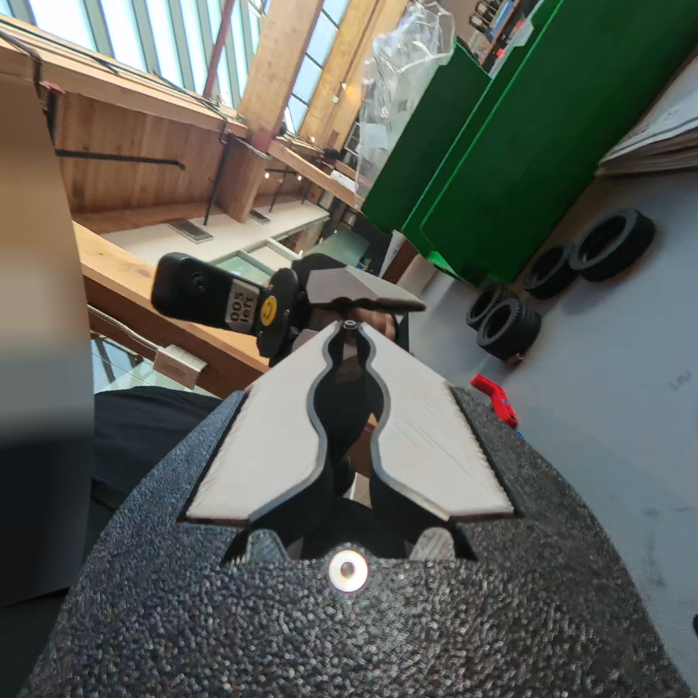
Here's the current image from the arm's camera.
What's the depth of the small grey pin seen at [349, 325] in this frame? Roughly is fine. Tell me briefly.
Answer:
Roughly 0.14 m.
Determine whether the spot at pixel [242, 101] or the spot at pixel [454, 126] is closer to the camera. Tell me briefly.
Answer:
I'd say the spot at pixel [454, 126].
Determine whether the spot at pixel [241, 695] is positioned farther from the camera than the spot at pixel [372, 122]. (Y/N)
Answer:
N.
How much distance lies between the spot at pixel [454, 126] and the small grey pin seen at [349, 325], point to point? Roughly is fine. Tell me briefly.
Answer:
That's roughly 0.58 m.
Guess how far the spot at pixel [148, 500] is from the lens. Roughly is fine. Tell me briefly.
Answer:
It's 0.07 m away.
depth from camera for the spot at pixel [423, 117]
Roughly is fine. Tell me briefly.
Answer:
That's 0.56 m.
Range to the spot at pixel [601, 12]? Roughly is fine. Tell me briefly.
Answer:
It's roughly 0.24 m from the lens.
Measure how far the spot at pixel [148, 500] and the spot at pixel [242, 101] are from each other. Roughly is fine. Tell me briefly.
Answer:
That's roughly 5.84 m.
